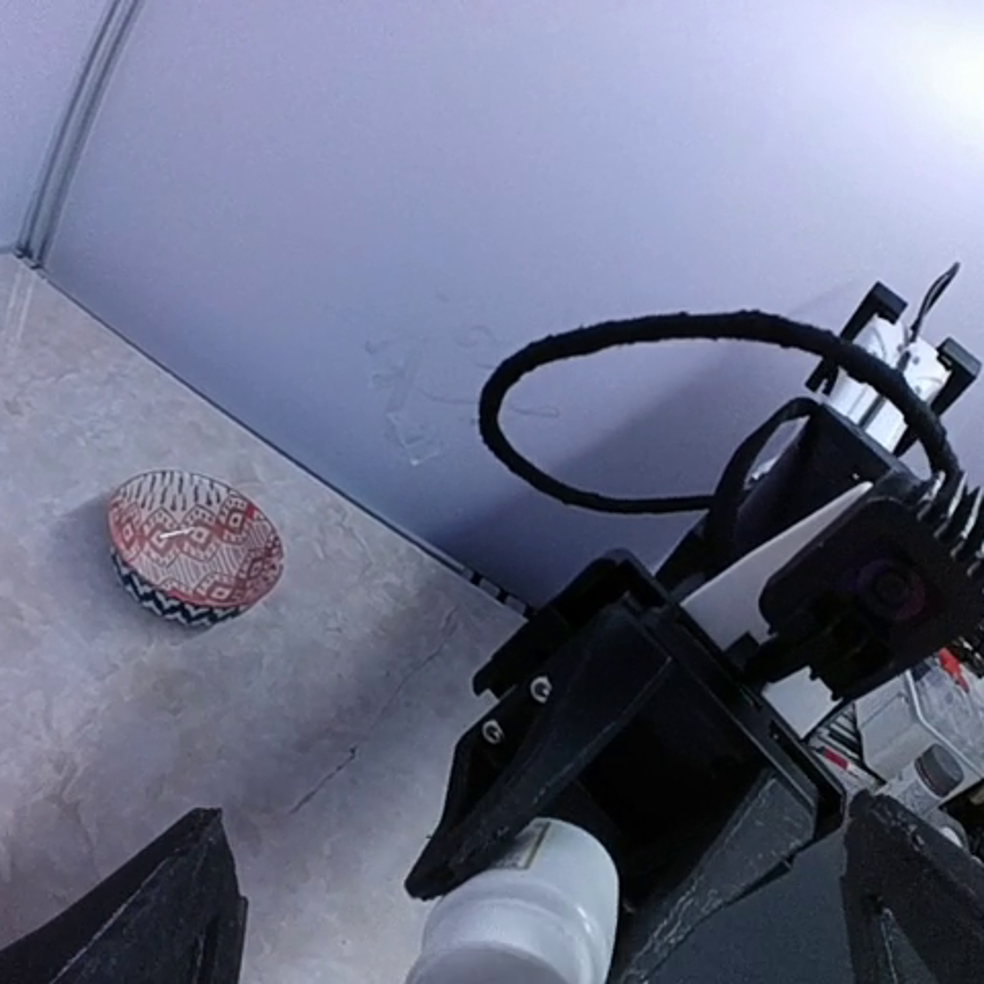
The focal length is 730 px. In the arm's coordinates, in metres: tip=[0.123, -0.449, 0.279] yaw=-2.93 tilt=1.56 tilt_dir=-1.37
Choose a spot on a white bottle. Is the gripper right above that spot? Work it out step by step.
White bottle: at (531, 921)
Going straight down, the gripper lands at: (480, 905)
Gap right in the picture ≈ 0.008 m
Gap up in the picture ≈ -0.003 m
Picture right, in the arm's axes = (cos(yaw), sin(yaw)) = (cos(-2.93), sin(-2.93)) = (-0.978, -0.210)
Picture up, in the arm's axes = (-sin(yaw), cos(yaw)) = (0.210, -0.978)
Move = gap right × picture right + gap up × picture up = 0.008 × (-0.978, -0.210) + (-0.003) × (0.210, -0.978) = (-0.008, 0.001) m
Goal = tip + move = (0.123, -0.449) + (-0.008, 0.001) = (0.115, -0.448) m
Length of the move = √((-0.008)² + 0.001²) = 0.008 m
Lined up (within 0.02 m)? 0.008 < 0.02, so yes
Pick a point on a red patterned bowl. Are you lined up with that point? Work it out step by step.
Red patterned bowl: at (197, 554)
Going straight down, the gripper lands at: (480, 905)
Gap right in the picture ≈ -0.115 m
Gap up in the picture ≈ 0.327 m
Picture right, in the arm's axes = (cos(yaw), sin(yaw)) = (cos(-2.93), sin(-2.93)) = (-0.978, -0.210)
Picture up, in the arm's axes = (-sin(yaw), cos(yaw)) = (0.210, -0.978)
Move = gap right × picture right + gap up × picture up = -0.115 × (-0.978, -0.210) + 0.327 × (0.210, -0.978) = (0.181, -0.296) m
Goal = tip + move = (0.123, -0.449) + (0.181, -0.296) = (0.304, -0.745) m
Length of the move = √(0.181² + (-0.296)²) = 0.347 m
Lined up (within 0.02 m)? 0.347 ≥ 0.02, so no
